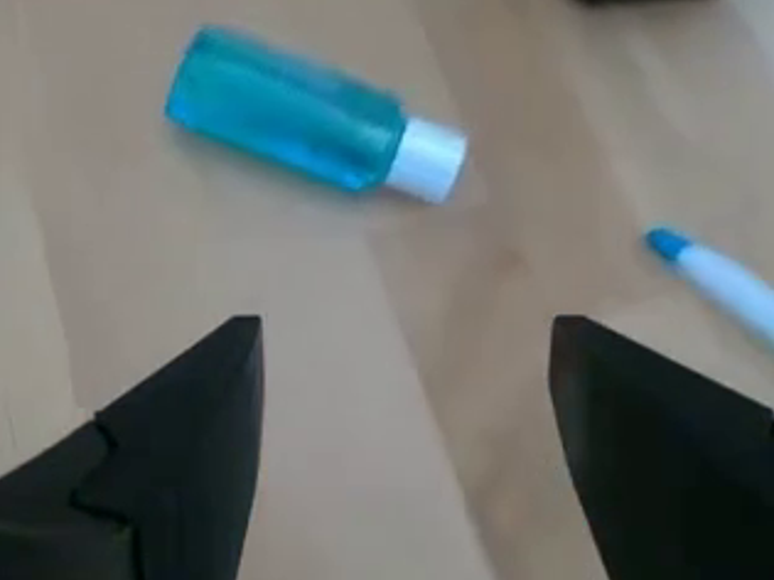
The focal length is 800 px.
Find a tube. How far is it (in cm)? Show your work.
Pixel: (310, 116)
Edge pixels: (179, 67), (455, 178)
Size in pixels = √((455 − 179)² + (178 − 67)²) = 297 px
Actual size ≈ 9.0 cm
Distance = focal length × actual size ÷ size in pixels = 800 × 9.0 ÷ 297 = 24.2 cm
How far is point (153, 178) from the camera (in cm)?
24.1
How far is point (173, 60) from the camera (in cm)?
25.9
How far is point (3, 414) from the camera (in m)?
0.206
